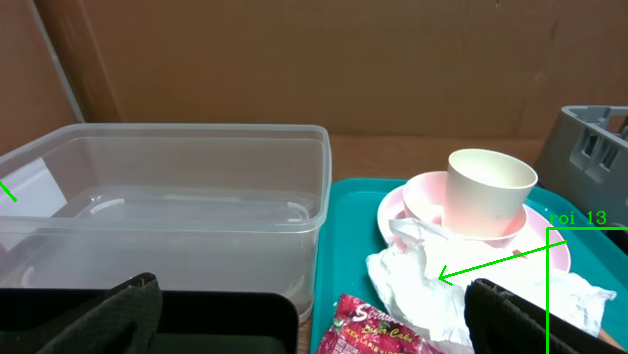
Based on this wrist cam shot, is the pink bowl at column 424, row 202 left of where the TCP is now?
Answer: no
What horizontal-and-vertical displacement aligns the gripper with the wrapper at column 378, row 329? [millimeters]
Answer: right 47 mm; down 134 mm
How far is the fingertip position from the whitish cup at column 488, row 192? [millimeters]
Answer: approx. 240 mm
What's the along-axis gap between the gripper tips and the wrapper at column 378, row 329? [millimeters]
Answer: approx. 92 mm
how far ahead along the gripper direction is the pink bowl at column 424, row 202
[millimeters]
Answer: approx. 266 mm
